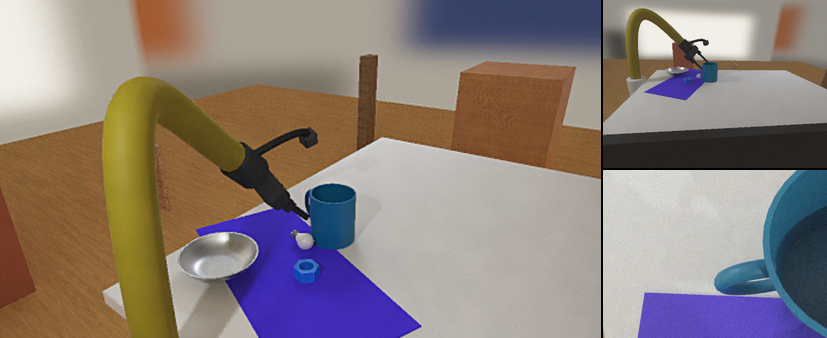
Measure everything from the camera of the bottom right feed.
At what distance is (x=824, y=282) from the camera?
173mm

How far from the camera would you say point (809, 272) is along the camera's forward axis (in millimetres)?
179

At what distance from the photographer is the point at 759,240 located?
20.6 centimetres

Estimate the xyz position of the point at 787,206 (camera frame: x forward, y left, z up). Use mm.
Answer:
(118, -39, 25)

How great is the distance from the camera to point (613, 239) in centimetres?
26.3

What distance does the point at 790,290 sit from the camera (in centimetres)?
18.0

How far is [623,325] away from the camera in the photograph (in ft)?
0.753

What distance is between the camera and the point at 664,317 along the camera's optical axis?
21.5 cm

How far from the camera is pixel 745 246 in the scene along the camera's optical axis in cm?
20.9

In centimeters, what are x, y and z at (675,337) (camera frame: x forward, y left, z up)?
(20.6, 3.5, -7.5)

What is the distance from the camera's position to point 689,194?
24.6cm
